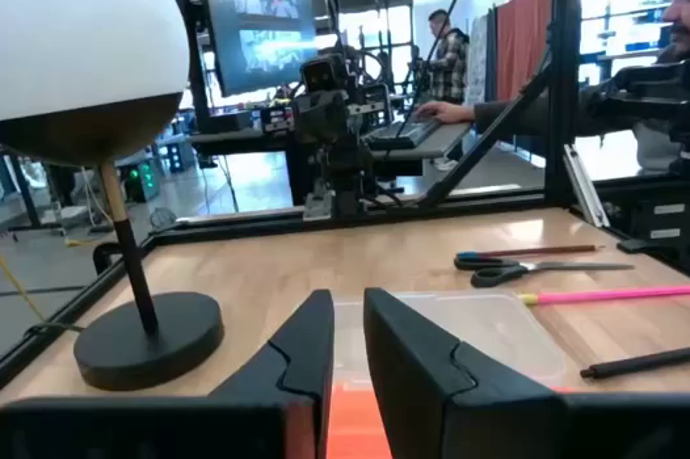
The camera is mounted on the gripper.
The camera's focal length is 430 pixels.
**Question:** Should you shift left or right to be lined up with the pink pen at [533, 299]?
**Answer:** right

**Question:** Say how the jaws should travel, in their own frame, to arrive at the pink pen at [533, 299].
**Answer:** right by 23.7 centimetres, down by 17.6 centimetres, forward by 31.0 centimetres

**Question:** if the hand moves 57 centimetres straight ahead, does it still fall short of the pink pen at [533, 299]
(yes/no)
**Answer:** no

